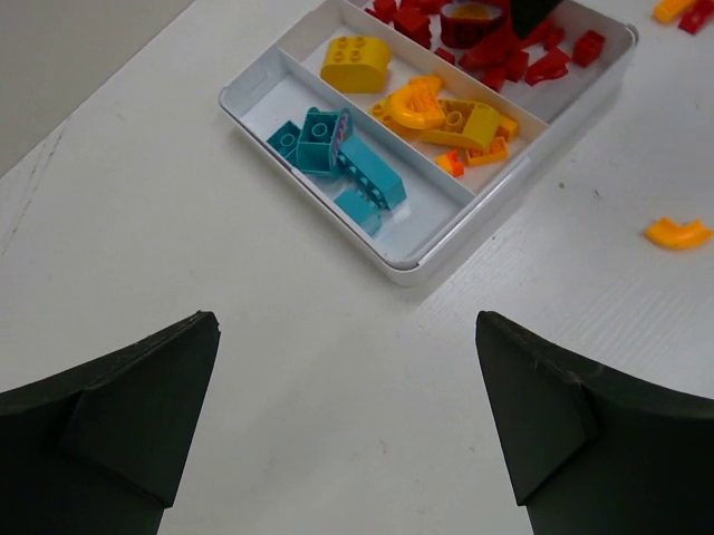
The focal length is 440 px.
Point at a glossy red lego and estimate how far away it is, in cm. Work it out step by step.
Location: (588, 47)
Edge pixels: (575, 42), (599, 54)
Span in the image = sqrt((599 - 575)^2 + (54 - 42)^2) = 27 px
True span ≈ 2.2 cm
Distance = focal length * true span / span in the image = 440 * 2.2 / 27 = 35.9 cm
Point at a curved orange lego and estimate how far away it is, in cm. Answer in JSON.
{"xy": [671, 234], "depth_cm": 31.6}
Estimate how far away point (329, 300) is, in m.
0.372
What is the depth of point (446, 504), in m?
0.304
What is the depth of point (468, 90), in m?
0.375
